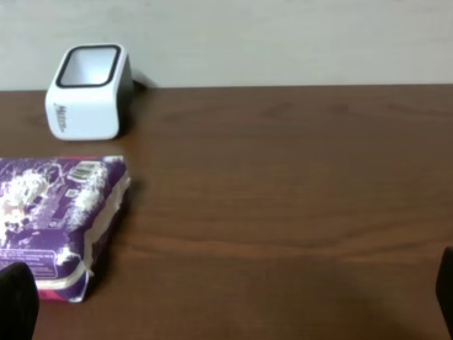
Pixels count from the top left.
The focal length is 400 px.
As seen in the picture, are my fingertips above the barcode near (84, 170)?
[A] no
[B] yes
[A]
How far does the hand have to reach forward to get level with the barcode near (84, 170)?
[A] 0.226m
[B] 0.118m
[A]
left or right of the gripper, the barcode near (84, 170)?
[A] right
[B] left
[B]
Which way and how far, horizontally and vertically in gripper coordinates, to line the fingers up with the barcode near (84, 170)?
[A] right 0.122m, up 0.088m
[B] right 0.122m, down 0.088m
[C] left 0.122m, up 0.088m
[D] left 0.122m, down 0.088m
[D]
